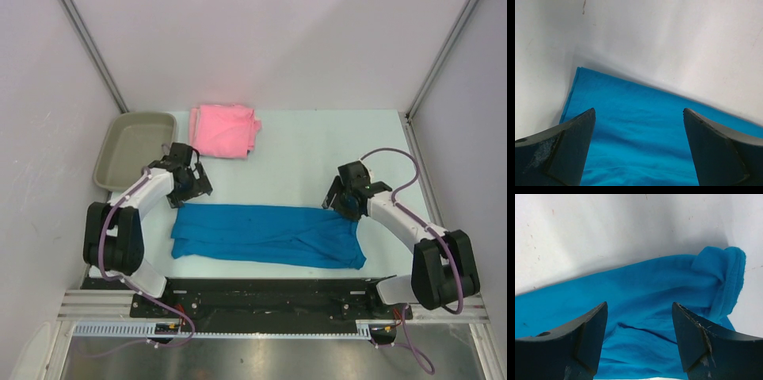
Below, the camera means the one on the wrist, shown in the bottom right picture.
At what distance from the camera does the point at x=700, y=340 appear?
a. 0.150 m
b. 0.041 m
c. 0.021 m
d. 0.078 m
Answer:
d. 0.078 m
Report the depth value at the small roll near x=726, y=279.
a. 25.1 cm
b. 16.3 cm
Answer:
b. 16.3 cm
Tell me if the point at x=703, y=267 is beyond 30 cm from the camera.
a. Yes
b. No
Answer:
b. No
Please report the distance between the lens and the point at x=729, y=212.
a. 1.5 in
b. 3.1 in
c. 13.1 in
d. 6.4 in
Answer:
d. 6.4 in
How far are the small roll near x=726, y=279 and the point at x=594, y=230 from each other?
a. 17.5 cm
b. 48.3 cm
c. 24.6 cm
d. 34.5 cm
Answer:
a. 17.5 cm
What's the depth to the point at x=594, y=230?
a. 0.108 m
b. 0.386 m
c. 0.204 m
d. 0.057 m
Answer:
c. 0.204 m
